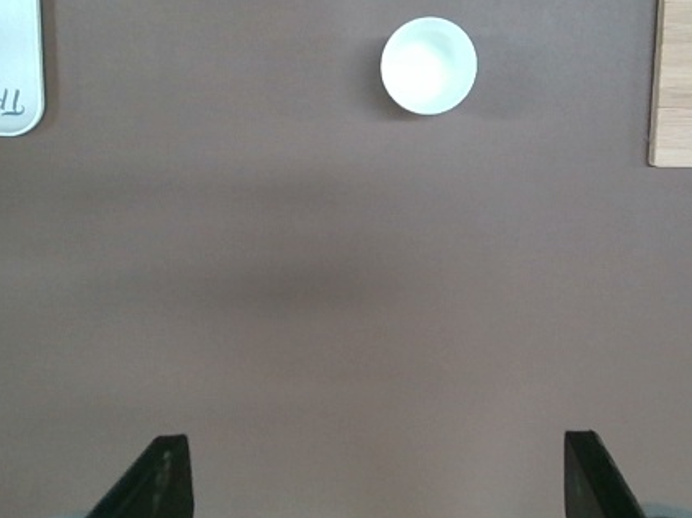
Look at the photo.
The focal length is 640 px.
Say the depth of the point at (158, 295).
652 mm
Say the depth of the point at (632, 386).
627 mm
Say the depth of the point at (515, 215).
595 mm
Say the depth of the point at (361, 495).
688 mm
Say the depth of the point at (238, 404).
674 mm
